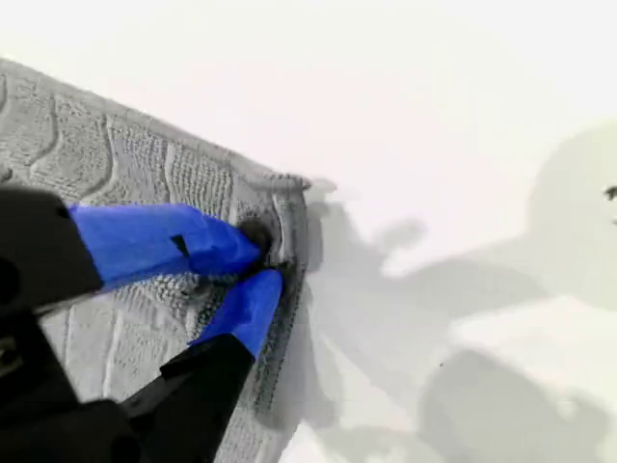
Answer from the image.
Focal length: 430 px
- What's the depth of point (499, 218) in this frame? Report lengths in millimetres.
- Close to 112 millimetres.
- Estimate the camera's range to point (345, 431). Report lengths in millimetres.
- Its depth is about 147 millimetres.
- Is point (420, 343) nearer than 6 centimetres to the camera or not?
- no
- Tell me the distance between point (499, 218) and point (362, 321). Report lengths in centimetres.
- That's roughly 5.1 centimetres.
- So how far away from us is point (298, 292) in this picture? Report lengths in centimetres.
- Maybe 14.2 centimetres.
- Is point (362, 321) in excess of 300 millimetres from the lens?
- no
